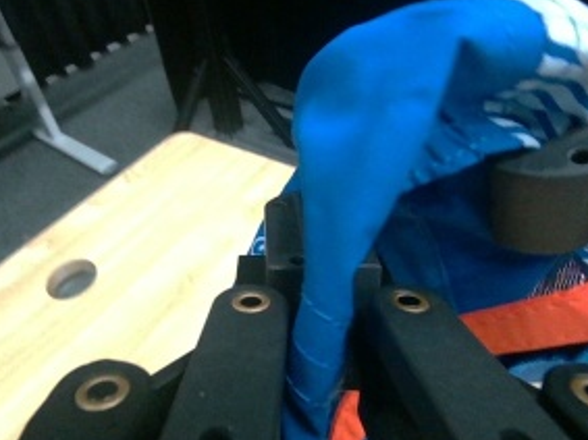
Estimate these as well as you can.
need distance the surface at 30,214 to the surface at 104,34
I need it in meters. 1.187
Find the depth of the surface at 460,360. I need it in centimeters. 6.1
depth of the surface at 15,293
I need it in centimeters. 41.7
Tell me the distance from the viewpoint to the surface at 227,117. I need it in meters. 1.608
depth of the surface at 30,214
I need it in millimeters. 1413
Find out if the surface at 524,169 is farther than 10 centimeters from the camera No
